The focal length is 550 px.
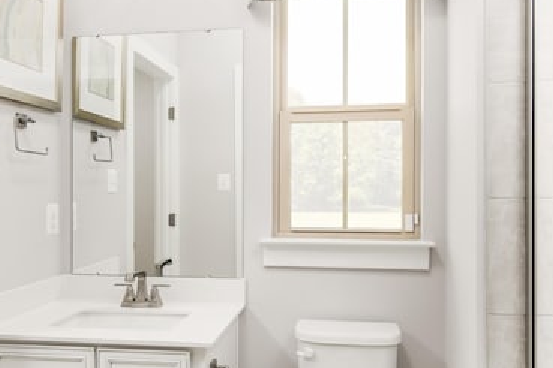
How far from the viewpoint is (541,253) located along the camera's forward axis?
1561 mm

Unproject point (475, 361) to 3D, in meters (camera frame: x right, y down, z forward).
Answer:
(0.58, 0.52, 1.64)

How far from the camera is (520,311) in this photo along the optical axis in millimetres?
1638

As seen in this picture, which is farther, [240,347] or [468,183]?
[240,347]

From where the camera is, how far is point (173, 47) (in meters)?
2.22

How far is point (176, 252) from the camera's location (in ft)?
7.19

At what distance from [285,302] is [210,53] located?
1.04 m

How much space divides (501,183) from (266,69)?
100cm

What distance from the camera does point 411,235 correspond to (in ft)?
7.07

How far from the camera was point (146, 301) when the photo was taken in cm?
205

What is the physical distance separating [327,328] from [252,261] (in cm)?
40

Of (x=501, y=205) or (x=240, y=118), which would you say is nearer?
(x=501, y=205)

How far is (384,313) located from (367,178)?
1.73 feet

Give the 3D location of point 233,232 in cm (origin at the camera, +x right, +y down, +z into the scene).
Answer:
(-18, 20, 219)

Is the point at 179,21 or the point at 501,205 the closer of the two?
the point at 501,205

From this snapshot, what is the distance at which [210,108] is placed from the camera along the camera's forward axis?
2.21 metres

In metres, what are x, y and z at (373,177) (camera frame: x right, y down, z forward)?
(0.38, -0.02, 2.18)

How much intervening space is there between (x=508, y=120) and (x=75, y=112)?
1.61m

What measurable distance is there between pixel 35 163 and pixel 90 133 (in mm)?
292

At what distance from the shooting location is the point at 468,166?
174cm

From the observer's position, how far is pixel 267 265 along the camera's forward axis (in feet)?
7.13
